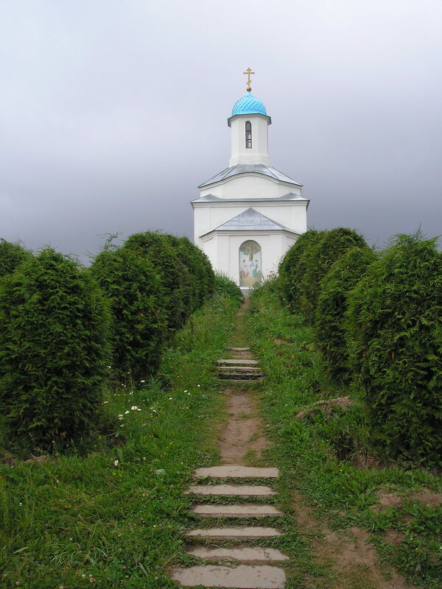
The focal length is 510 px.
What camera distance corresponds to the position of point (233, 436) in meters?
5.96

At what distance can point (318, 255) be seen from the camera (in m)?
9.62

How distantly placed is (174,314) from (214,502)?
5.80 meters

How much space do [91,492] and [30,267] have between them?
2235 millimetres

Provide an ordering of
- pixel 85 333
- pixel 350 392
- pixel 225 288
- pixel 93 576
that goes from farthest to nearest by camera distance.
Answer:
pixel 225 288 > pixel 350 392 > pixel 85 333 > pixel 93 576

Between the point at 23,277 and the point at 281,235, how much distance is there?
72.4 ft

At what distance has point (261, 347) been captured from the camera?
9750 millimetres

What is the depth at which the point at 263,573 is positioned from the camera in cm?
339

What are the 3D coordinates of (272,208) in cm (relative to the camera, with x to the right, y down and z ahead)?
(299, -493, 2952)

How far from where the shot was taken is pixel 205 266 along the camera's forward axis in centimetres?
1773

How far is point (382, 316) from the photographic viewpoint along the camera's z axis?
470cm

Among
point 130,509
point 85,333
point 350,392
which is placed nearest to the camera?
point 130,509

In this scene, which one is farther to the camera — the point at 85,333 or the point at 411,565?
the point at 85,333

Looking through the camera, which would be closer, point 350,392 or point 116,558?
point 116,558

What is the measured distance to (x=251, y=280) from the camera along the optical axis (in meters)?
26.4

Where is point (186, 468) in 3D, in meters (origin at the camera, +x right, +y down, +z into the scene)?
(-0.32, 1.65, 4.86)

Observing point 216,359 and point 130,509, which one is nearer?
point 130,509

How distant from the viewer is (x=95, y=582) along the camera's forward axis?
329 cm

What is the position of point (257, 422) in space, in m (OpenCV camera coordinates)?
(0.45, 1.58, 6.30)

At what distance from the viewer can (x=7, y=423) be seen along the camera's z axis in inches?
190

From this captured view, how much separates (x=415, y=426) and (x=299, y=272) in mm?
8212

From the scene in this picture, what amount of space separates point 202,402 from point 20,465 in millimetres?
2888

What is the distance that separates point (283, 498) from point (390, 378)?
137 cm
